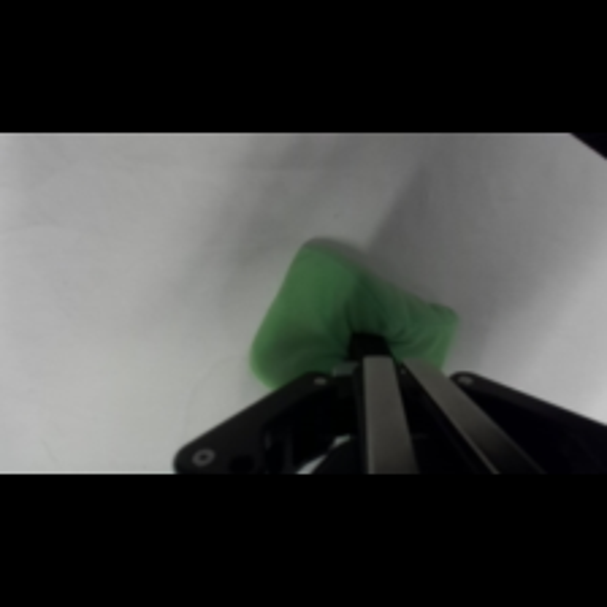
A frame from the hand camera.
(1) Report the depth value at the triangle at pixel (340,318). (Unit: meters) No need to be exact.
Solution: 0.16 m
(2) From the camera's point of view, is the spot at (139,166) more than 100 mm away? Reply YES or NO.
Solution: YES
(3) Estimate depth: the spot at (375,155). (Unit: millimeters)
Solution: 172 mm
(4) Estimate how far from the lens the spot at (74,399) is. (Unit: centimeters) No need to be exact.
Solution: 18 cm
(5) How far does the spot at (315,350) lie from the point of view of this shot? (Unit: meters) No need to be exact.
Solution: 0.17 m
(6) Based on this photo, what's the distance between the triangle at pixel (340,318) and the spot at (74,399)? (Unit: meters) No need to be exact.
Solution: 0.15 m
